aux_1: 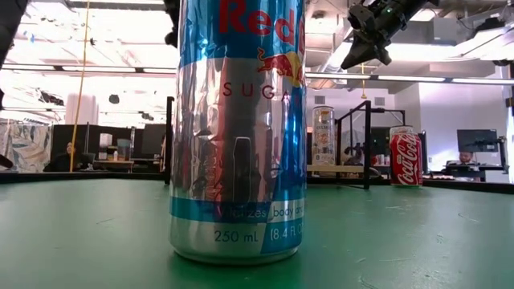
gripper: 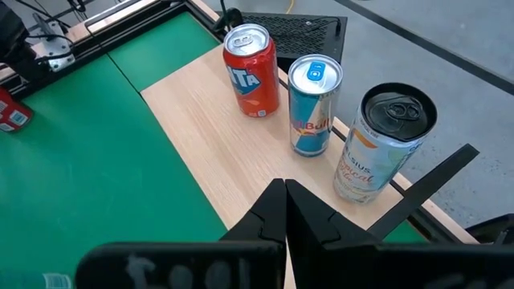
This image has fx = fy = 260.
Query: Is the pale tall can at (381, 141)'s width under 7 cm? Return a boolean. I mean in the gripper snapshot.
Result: true
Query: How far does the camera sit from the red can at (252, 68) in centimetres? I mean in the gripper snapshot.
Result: 31 cm
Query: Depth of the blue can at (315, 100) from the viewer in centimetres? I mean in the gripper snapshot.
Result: 25 cm
